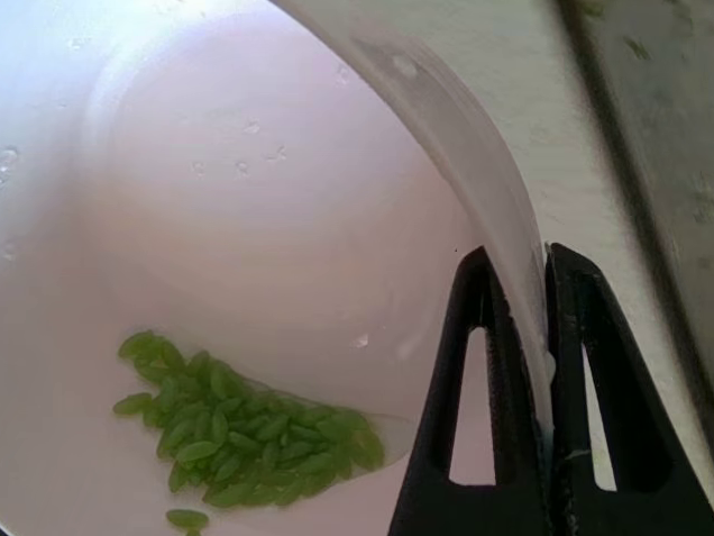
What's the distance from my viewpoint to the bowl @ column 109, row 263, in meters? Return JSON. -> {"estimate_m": 0.206}
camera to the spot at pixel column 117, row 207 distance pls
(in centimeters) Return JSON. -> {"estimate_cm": 20.1}
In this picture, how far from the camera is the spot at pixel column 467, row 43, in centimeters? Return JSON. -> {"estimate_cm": 36.2}
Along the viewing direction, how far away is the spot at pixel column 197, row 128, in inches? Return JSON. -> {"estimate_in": 7.3}
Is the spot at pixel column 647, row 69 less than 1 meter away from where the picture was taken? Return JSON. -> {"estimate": true}
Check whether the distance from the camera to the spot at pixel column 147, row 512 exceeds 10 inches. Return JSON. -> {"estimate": false}
